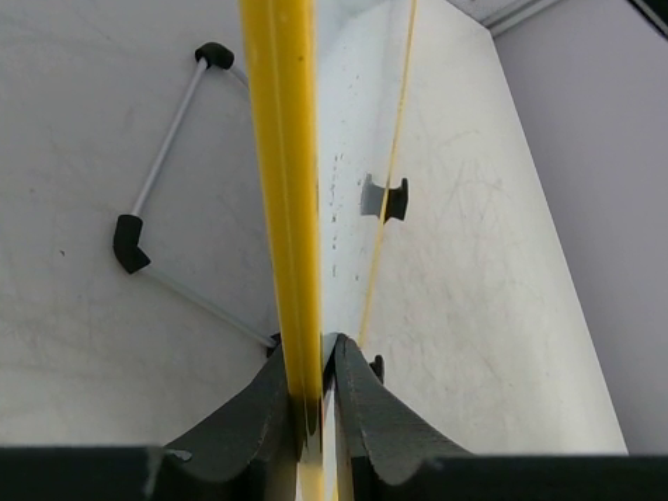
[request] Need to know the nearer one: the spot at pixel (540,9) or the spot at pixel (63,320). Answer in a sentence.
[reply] The closer one is the spot at pixel (63,320).
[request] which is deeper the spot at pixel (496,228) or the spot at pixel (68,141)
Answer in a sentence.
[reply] The spot at pixel (496,228) is further.
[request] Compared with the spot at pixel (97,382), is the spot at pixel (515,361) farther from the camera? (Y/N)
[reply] Y
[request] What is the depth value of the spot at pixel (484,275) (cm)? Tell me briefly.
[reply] Estimated at 57.5 centimeters.
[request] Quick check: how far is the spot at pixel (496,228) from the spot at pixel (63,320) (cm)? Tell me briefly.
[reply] Close to 53.0 centimeters.
